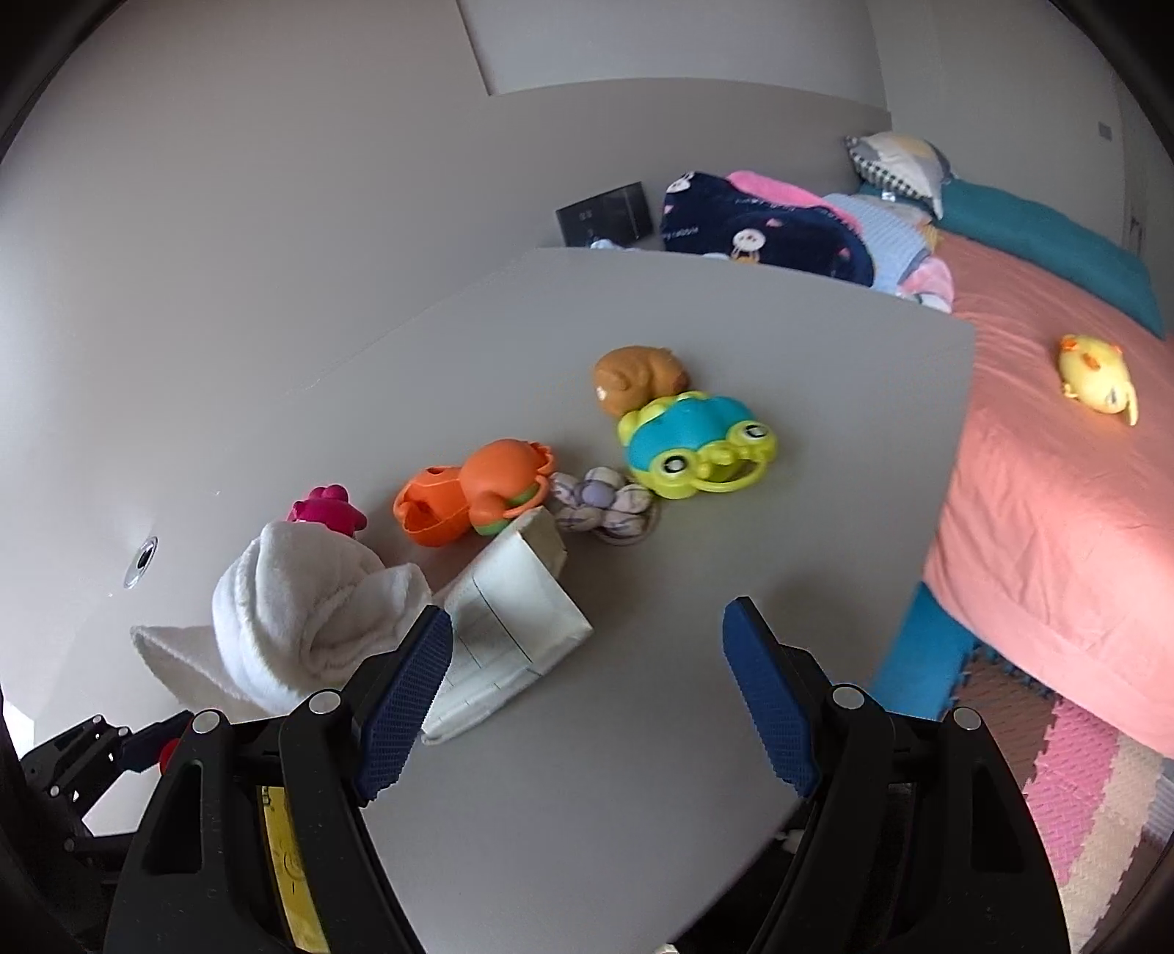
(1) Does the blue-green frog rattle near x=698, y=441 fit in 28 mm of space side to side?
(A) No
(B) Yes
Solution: (A)
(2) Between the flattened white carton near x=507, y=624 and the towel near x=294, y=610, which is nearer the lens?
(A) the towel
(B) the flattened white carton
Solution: (A)
